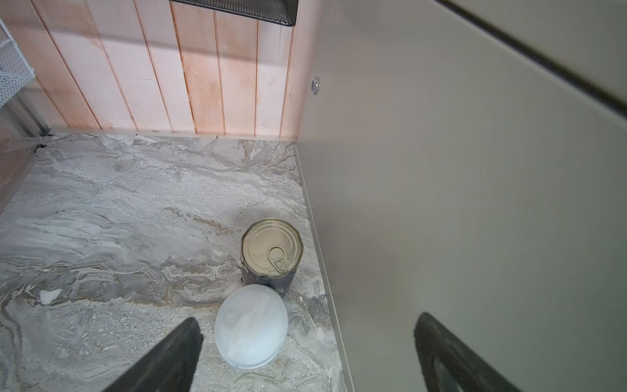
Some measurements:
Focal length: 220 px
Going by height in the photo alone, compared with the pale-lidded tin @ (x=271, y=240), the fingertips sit lower.
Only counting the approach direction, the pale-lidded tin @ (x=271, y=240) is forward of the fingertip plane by 0.16 metres.
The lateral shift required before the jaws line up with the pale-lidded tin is 0.04 metres to the left.
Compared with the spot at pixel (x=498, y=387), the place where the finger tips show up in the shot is higher.
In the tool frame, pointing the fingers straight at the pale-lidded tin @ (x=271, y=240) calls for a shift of 0.04 metres to the left and 0.07 metres down.
